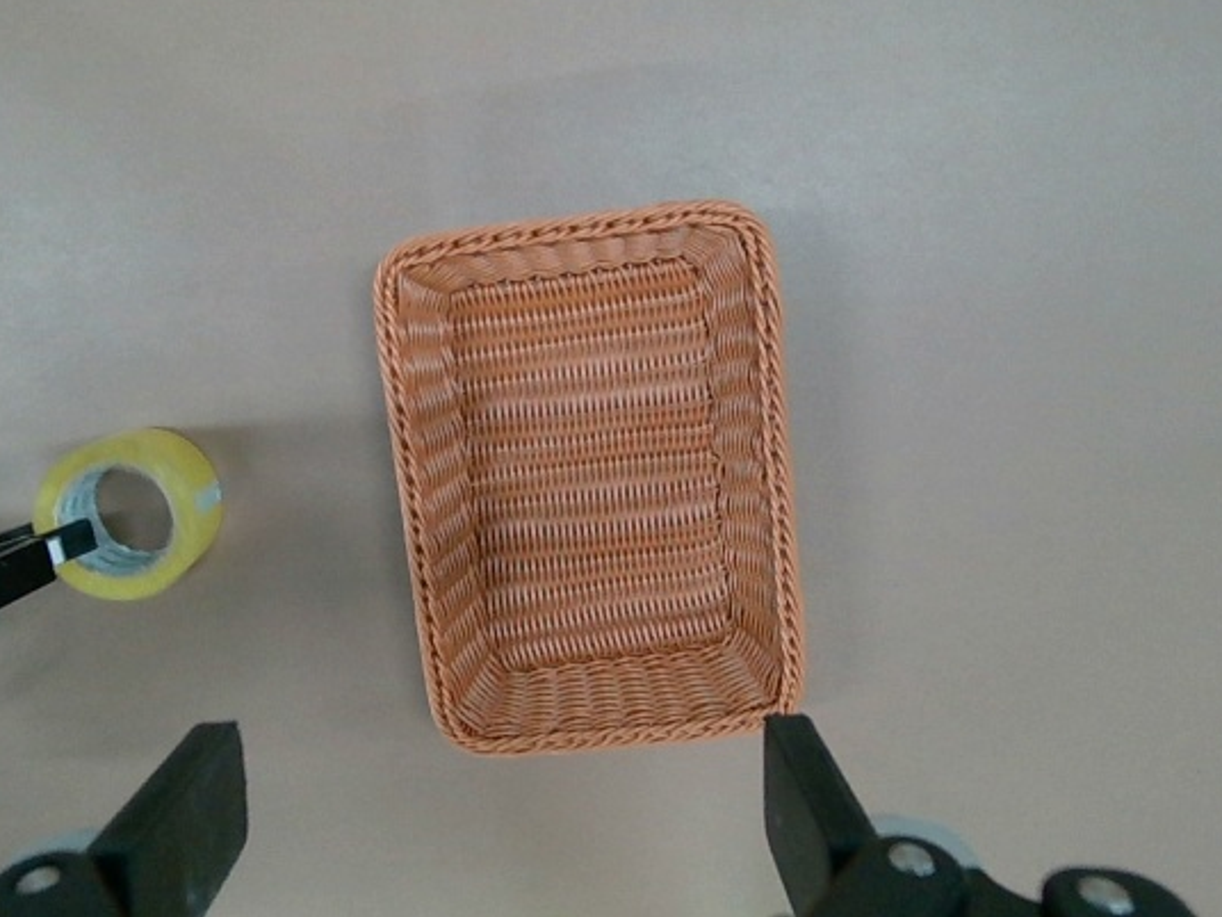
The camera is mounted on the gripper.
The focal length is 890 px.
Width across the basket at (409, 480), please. I'd estimate 24.3 centimetres.
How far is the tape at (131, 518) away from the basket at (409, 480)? Looks like 22.7 centimetres.
